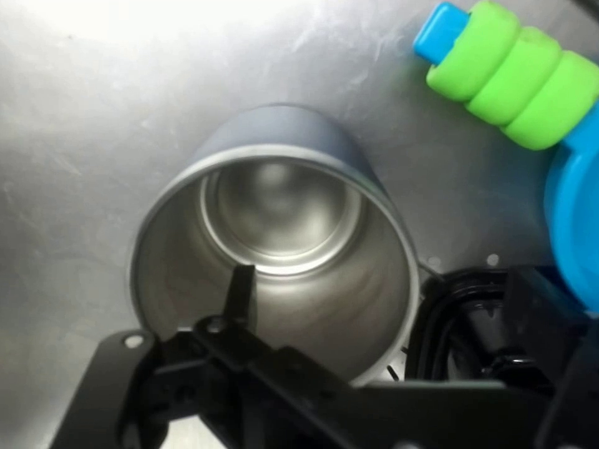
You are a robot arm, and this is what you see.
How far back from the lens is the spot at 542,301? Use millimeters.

137 millimeters

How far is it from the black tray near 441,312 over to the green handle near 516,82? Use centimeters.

12.0 centimeters

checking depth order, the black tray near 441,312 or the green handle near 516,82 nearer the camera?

the green handle

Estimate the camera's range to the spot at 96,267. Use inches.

9.6 inches

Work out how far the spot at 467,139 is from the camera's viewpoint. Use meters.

0.215 meters

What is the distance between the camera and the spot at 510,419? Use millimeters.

86 millimeters

